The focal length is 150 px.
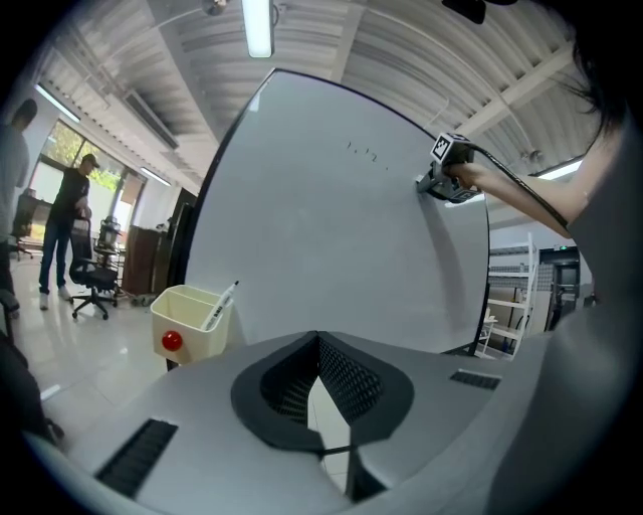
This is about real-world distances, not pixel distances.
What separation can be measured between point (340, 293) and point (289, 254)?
0.459 feet

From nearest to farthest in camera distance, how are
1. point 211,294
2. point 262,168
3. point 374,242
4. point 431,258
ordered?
point 211,294, point 262,168, point 374,242, point 431,258

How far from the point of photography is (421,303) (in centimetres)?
40.2

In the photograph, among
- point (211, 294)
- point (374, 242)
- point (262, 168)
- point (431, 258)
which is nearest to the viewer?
point (211, 294)

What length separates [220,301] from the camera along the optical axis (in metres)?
0.214

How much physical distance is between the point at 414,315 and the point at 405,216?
29.0 cm

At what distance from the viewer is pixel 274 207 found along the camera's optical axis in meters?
0.304

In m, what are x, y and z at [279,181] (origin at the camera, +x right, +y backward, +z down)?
(-0.092, -0.307, -0.167)

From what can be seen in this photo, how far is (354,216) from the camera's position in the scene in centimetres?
35.0

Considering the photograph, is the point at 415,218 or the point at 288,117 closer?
the point at 288,117

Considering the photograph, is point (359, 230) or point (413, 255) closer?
point (359, 230)

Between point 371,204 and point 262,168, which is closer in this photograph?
point 262,168

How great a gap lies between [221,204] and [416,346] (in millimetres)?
658

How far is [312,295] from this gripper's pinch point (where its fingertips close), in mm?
213

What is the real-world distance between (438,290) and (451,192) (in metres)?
0.313

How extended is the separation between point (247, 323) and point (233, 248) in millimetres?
156

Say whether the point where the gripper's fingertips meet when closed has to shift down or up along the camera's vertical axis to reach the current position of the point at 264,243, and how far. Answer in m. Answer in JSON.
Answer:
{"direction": "up", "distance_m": 0.081}

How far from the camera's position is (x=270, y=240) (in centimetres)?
30.0

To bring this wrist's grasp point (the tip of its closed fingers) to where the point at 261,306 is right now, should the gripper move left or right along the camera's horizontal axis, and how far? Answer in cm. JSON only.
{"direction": "left", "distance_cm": 13.1}

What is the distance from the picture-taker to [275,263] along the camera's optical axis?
0.990ft

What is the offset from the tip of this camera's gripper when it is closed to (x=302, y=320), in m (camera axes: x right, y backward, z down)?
(-0.049, -0.202, 0.083)

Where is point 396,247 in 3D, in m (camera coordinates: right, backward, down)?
(0.198, -0.380, -0.025)

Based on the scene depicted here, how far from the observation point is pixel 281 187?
308mm

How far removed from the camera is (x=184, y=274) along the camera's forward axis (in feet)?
0.820

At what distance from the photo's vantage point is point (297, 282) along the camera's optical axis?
0.312 m

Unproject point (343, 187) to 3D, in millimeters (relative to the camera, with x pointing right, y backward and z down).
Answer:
(51, -345, -169)

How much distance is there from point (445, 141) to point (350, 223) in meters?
0.304
